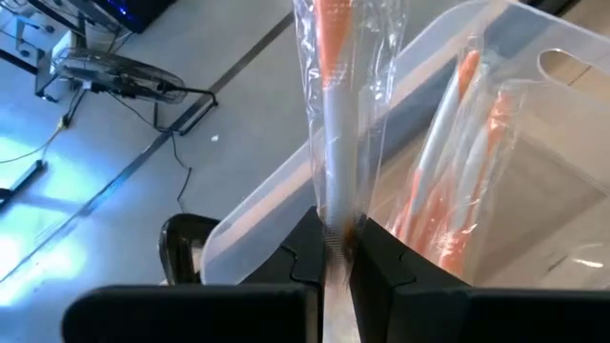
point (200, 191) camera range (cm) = 150
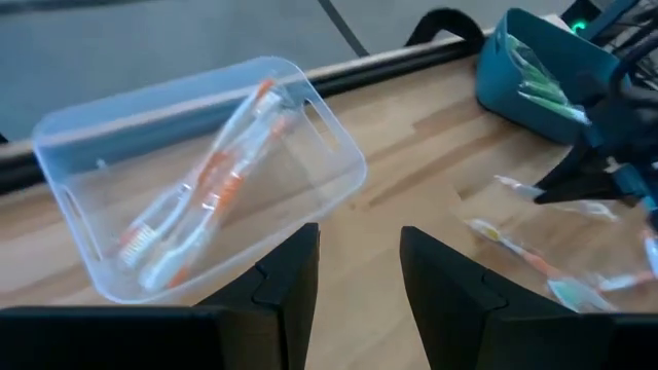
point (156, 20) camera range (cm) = 146
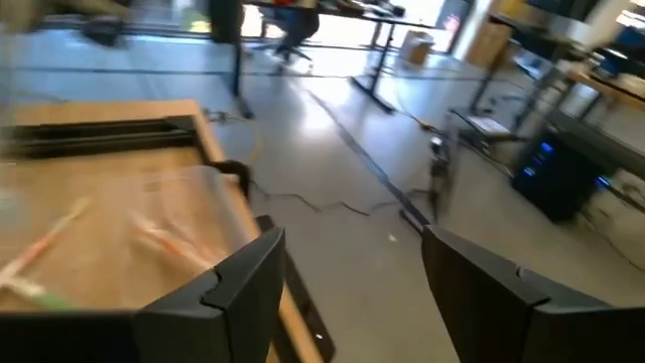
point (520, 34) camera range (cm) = 256
